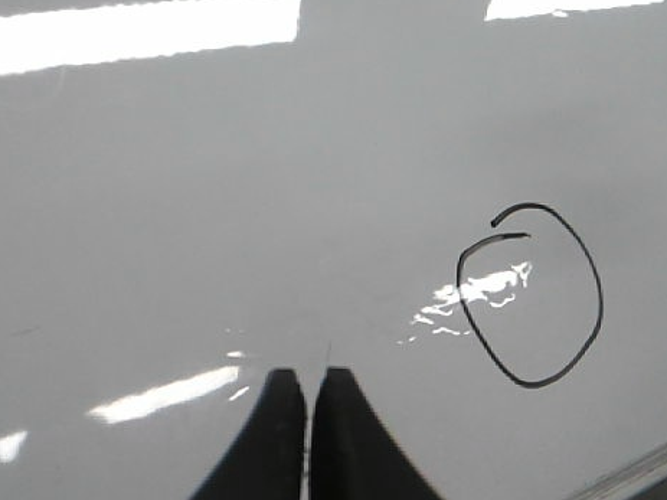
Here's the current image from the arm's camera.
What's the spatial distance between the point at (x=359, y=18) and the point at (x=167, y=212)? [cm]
19.9cm

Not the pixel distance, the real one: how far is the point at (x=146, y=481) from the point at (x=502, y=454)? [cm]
21.6cm

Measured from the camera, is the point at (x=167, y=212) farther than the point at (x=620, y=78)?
no

